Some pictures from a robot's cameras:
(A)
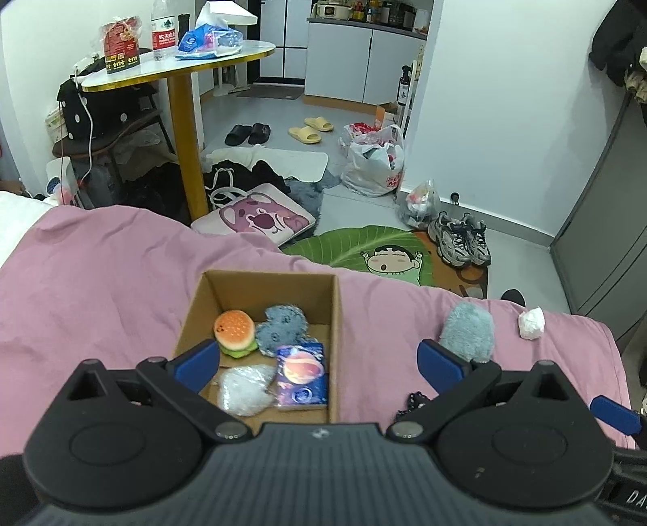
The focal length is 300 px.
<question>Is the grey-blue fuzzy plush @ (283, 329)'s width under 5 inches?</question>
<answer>Yep</answer>
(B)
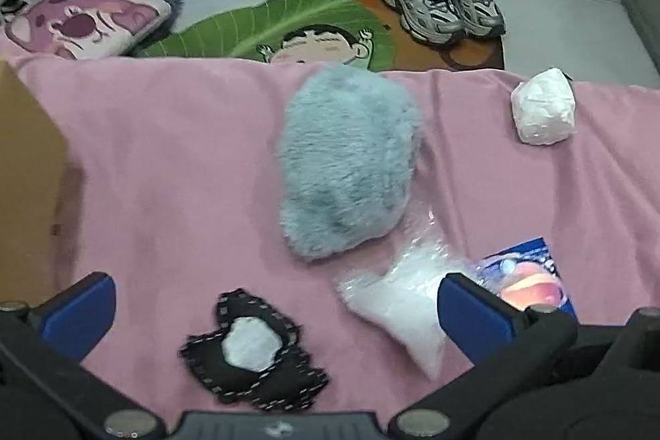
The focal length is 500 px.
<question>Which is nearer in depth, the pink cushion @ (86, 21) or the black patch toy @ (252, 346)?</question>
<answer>The black patch toy</answer>
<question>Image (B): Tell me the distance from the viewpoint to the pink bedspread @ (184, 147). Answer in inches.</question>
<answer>12.6 inches</answer>
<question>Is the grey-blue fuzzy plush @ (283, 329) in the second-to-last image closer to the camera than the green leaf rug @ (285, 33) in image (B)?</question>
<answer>Yep</answer>
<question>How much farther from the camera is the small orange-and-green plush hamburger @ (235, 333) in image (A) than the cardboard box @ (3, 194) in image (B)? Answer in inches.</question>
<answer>5.0 inches</answer>
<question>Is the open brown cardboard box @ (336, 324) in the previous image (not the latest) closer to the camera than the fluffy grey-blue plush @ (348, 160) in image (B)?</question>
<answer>Nope</answer>
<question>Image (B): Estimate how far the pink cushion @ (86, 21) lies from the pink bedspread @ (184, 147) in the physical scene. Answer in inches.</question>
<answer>30.5 inches</answer>
